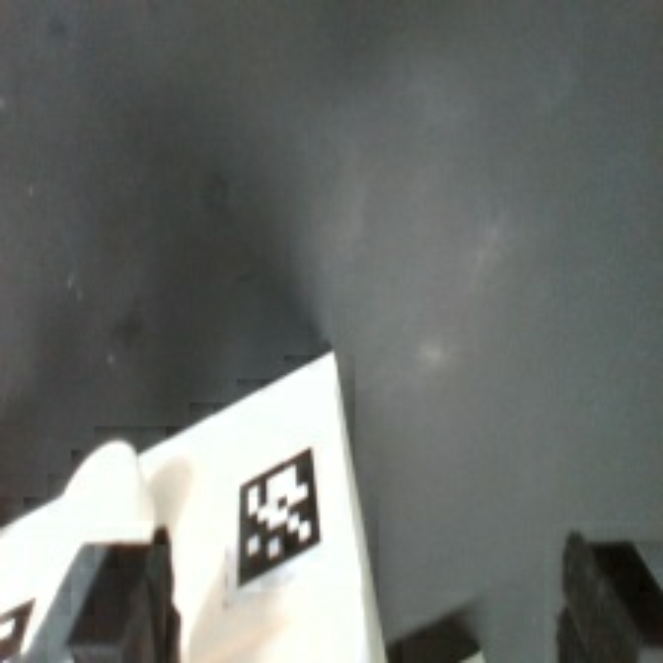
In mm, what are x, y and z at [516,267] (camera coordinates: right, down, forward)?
(54, -10, 141)

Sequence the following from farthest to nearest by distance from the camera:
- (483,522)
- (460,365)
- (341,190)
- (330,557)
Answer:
(483,522), (460,365), (341,190), (330,557)

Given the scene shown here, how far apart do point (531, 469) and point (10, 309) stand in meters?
0.162

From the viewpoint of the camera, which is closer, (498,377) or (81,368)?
(81,368)

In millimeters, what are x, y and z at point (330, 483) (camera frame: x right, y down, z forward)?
(-2, 22, 114)

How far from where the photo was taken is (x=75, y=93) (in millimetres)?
109

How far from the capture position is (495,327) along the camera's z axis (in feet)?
0.479

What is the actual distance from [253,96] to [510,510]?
0.398ft

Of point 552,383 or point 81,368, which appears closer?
point 81,368

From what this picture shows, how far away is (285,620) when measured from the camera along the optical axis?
0.319 feet

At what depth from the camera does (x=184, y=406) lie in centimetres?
13.6

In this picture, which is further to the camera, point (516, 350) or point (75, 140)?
point (516, 350)

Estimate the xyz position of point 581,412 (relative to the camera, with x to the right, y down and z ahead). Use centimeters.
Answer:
(8.4, 1.7, 16.1)

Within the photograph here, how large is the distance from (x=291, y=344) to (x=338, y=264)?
1.9cm

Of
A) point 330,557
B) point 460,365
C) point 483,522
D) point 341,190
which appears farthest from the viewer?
point 483,522

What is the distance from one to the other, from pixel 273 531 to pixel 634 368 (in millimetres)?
127

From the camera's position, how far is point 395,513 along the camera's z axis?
0.529 ft

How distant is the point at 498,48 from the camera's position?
4.77 inches

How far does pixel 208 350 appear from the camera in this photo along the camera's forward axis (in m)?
0.133

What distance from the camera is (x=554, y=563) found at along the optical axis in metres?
0.181

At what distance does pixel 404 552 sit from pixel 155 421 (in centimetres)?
8.8

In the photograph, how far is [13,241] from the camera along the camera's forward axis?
0.116 meters

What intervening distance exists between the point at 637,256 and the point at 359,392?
9.0cm
